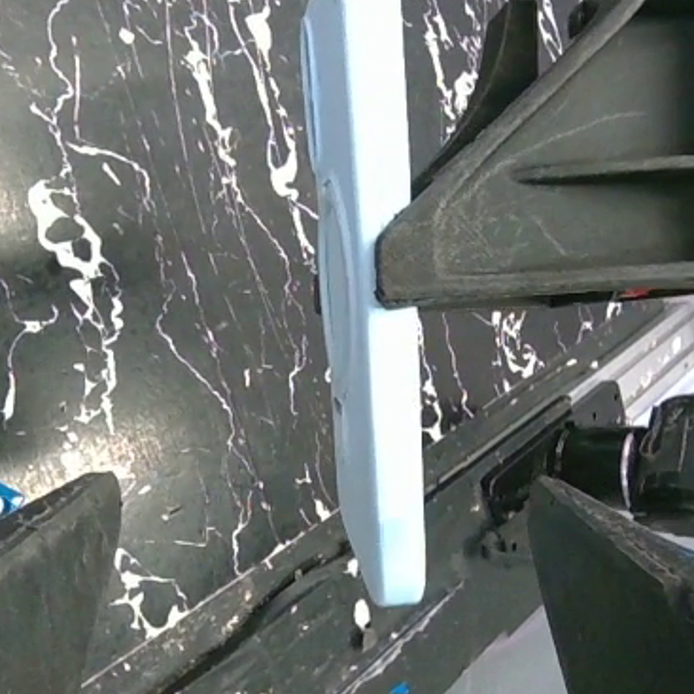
> The distance from the gripper fingertips to the light blue case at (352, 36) is what?
90 mm
